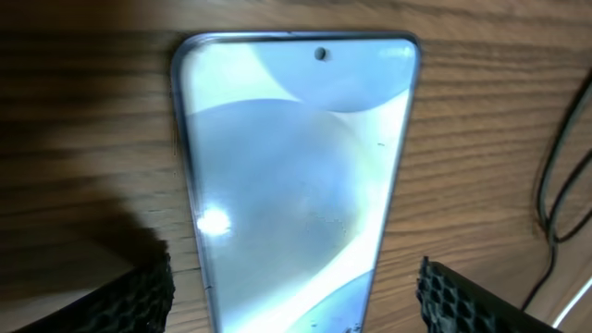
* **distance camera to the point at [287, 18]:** 8 cm
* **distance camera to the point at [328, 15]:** 9 cm
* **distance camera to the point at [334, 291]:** 13 cm
